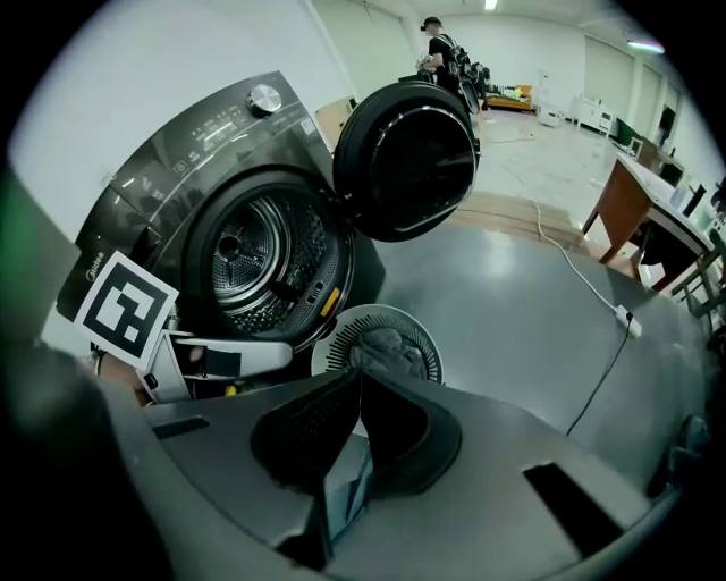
**Which of these two is further from the camera: the drum @ column 254, row 255, the surface at column 304, row 163? Tell me briefly.**
The drum @ column 254, row 255, it's more distant.

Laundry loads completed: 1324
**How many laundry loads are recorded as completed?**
1324 loads

**Which of the surface at column 428, row 291 or the surface at column 376, row 242 is the shorter distance from the camera? Tell me briefly.**
It's the surface at column 428, row 291.

**How far away does the surface at column 425, row 261 sit from the point where this was shot, in inches? Tell me briefly.**
About 31.8 inches.

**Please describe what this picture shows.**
A fisheye view from a gripper shows an open front-loading washing machine beside a light-coloured basket holding grey fabric, with a person standing in the background of a large room.

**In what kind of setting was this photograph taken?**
It was taken indoors, in a large room with white walls.

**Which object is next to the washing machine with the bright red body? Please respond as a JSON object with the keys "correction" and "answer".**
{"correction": "The washing machine is dark grey, not bright red.", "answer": "A light-coloured basket is next to it."}

**How much extra distance from the camera does the surface at column 382, row 367 have compared with the surface at column 229, row 210, in inches? Tell me briefly.**
Roughly 9.5 inches.

